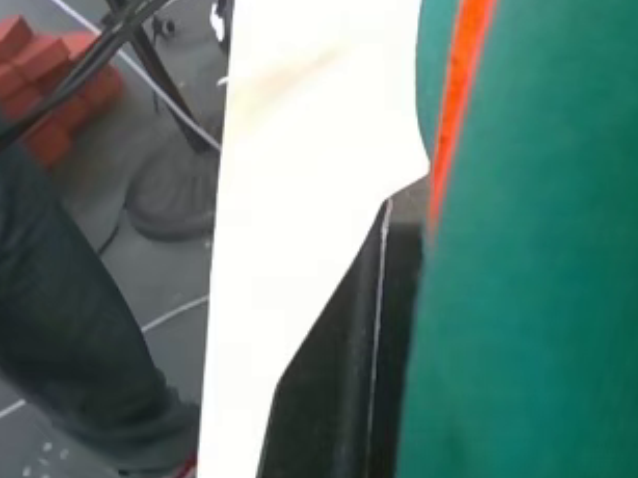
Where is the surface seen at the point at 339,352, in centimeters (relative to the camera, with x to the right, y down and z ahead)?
(0.2, 0.9, 7.2)

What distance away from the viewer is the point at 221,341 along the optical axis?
0.332m

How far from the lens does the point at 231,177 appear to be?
0.389m

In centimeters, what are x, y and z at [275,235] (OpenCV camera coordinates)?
(-1.8, -0.2, 35.6)

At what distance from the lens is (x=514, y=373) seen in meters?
0.056

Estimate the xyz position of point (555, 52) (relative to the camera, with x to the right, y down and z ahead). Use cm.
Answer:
(1.5, -1.2, 5.1)

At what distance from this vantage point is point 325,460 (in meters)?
0.064

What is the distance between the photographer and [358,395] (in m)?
0.067

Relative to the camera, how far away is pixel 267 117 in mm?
409

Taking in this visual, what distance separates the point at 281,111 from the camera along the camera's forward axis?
1.337 ft

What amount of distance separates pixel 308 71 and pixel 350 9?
0.165 ft

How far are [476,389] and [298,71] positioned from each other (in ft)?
1.254

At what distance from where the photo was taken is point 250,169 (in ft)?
1.277

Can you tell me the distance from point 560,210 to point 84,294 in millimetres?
881

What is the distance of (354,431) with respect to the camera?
6.5 cm
